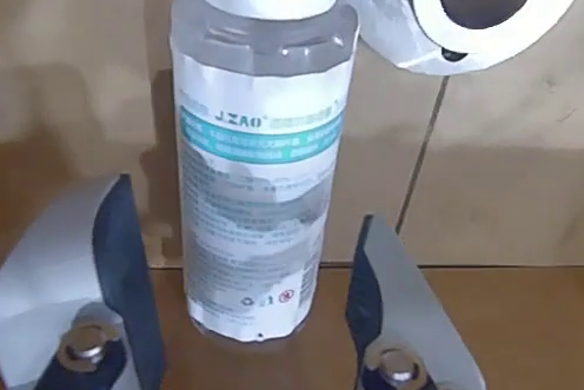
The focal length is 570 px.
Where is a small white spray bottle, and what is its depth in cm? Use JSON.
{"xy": [265, 43], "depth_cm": 10.6}
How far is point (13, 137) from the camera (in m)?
0.155
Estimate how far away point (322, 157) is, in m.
0.125
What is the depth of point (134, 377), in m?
0.100
